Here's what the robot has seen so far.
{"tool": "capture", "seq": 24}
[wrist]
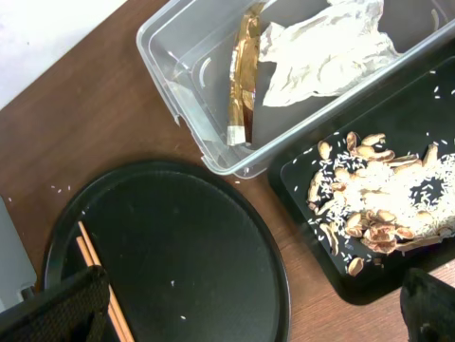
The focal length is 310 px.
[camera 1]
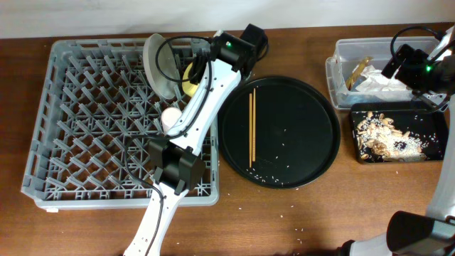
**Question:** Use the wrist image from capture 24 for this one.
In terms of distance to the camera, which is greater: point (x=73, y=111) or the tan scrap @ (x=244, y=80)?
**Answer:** point (x=73, y=111)

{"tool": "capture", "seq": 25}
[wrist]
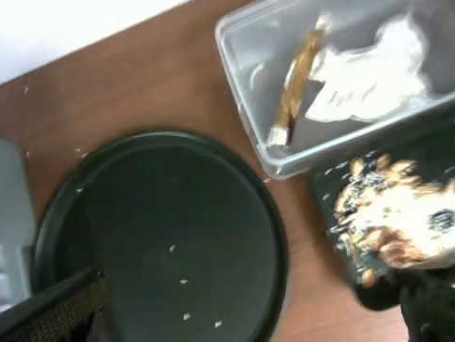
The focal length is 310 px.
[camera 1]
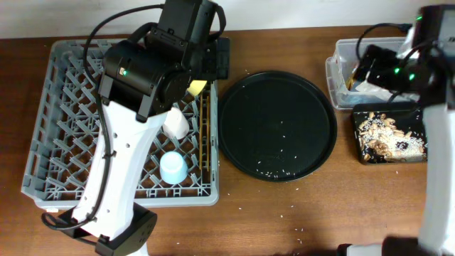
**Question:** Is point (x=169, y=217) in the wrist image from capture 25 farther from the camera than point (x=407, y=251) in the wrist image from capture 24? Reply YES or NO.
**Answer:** YES

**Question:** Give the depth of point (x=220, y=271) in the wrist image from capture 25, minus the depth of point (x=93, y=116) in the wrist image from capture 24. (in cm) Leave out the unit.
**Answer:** -6.8

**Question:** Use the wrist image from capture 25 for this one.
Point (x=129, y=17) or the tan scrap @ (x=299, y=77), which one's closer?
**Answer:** tan scrap @ (x=299, y=77)

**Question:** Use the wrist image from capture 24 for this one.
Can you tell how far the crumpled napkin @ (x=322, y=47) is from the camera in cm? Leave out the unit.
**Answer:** 35.2

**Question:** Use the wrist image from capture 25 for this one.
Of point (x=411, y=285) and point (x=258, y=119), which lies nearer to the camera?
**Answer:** point (x=411, y=285)

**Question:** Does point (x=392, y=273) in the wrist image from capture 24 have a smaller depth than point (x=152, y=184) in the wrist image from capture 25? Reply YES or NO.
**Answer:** YES

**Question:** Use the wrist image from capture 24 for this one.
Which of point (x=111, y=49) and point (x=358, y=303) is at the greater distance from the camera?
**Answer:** point (x=111, y=49)

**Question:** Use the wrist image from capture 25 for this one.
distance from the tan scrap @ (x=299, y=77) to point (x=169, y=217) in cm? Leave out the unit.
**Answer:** 26.2

